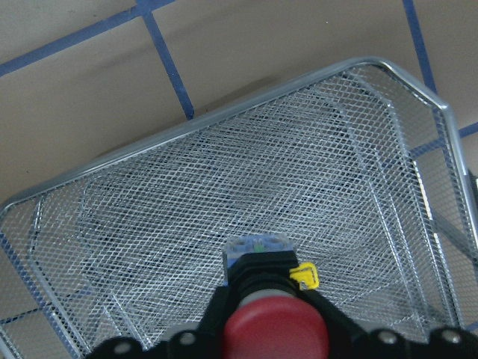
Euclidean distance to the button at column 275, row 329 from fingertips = 36 millimeters
